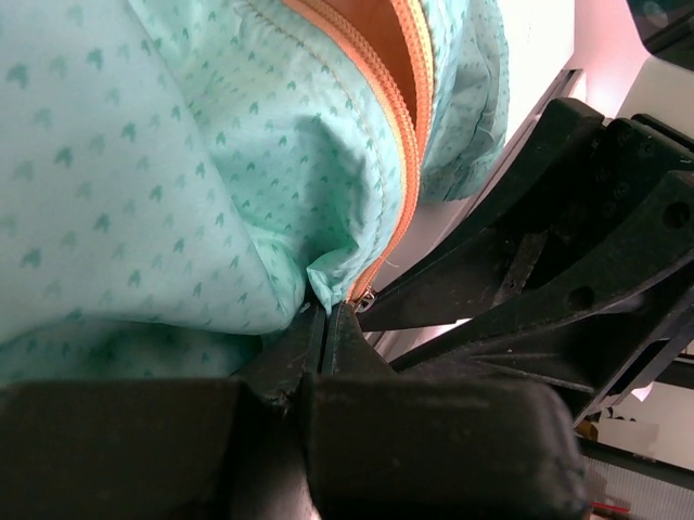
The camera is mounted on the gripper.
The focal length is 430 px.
depth check: the point at [266, 187] vs the point at [170, 191], which is farther Answer: The point at [266, 187] is farther.
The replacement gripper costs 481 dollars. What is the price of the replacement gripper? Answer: The replacement gripper costs 481 dollars.
Please tell me whether the point at [288, 154] or the spot at [325, 284] is farther from the camera. Answer: The farther one is the spot at [325, 284].
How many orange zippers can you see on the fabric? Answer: There is one orange zipper on the fabric.
What distance is the point at [346, 92] from the camera at? Round it. Answer: The point at [346, 92] sits about 10 cm away.
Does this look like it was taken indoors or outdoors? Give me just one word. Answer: Indoors
Taking 100 cm as the threshold, is the point at [602, 454] beyond it from the camera? Answer: yep
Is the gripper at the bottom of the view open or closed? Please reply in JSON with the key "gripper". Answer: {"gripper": "closed"}
